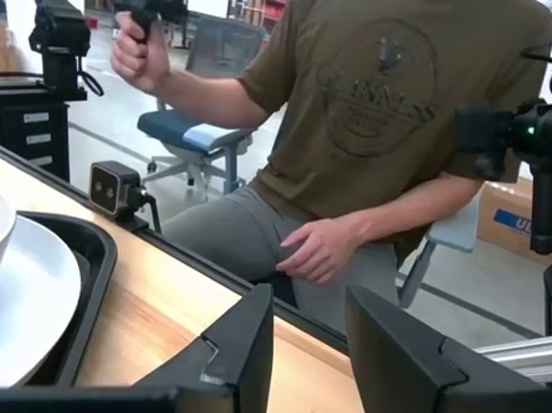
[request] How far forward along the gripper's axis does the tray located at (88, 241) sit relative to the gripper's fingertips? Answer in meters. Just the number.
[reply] 0.236
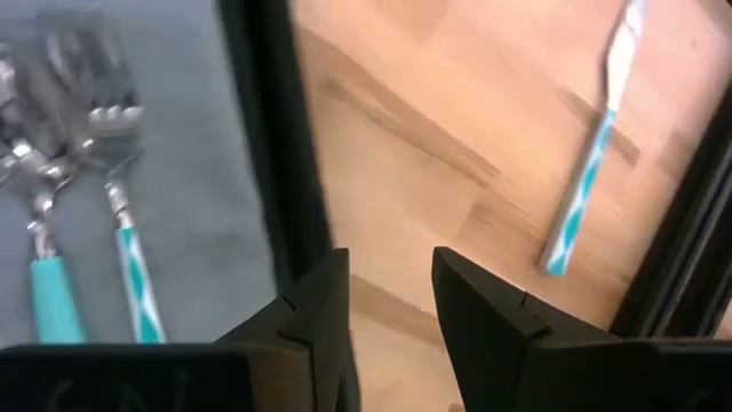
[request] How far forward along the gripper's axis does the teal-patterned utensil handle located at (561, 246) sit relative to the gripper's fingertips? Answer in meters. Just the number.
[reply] 0.124
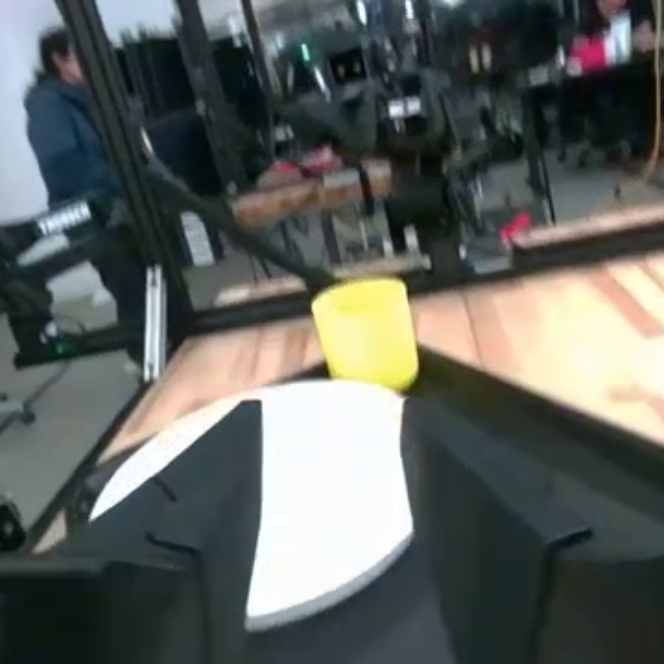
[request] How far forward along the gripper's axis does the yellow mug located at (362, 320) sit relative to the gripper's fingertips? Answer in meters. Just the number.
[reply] 0.396
